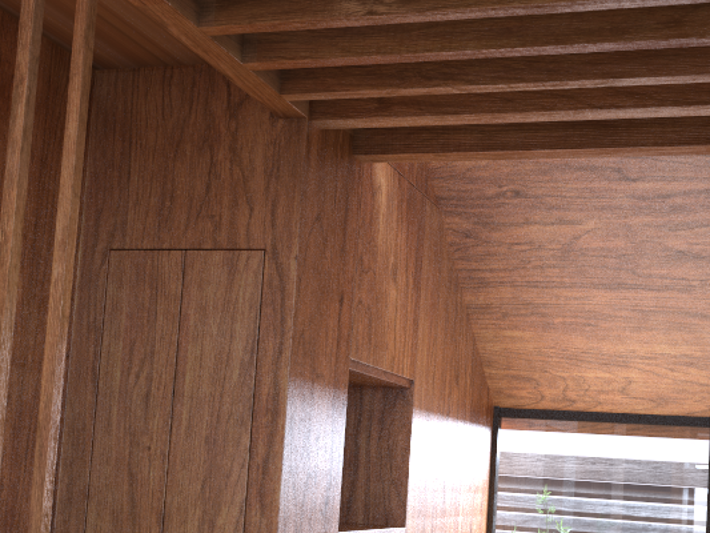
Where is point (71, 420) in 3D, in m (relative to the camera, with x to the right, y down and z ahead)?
(-0.98, 0.53, 4.06)

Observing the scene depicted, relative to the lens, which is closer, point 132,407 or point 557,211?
point 132,407

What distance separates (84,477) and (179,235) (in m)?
0.89

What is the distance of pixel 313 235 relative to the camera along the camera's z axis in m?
4.03

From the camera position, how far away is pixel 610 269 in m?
5.56

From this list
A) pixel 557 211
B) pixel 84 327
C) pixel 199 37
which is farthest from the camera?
pixel 557 211

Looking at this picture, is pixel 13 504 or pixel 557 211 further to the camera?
pixel 557 211

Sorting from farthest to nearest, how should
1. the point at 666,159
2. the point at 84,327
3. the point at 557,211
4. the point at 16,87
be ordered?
the point at 557,211 → the point at 666,159 → the point at 84,327 → the point at 16,87

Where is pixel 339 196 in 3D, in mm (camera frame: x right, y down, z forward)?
(-57, -247, 4254)

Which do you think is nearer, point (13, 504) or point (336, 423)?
point (13, 504)

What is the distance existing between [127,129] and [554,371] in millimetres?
2952

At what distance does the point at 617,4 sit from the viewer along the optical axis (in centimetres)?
290

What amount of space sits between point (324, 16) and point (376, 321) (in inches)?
69.8

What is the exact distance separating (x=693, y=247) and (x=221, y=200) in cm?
236

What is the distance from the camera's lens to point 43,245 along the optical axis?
13.0 ft

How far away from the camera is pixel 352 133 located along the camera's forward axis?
4.38 m

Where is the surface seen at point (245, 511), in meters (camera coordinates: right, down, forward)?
(-0.36, 0.80, 3.80)

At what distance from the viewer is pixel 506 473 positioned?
21.5 ft

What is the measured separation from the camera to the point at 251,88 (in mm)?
3712

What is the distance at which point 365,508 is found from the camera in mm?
5125

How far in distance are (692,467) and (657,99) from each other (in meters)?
3.17

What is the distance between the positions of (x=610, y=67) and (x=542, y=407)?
11.1ft

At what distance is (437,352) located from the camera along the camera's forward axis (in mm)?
5503
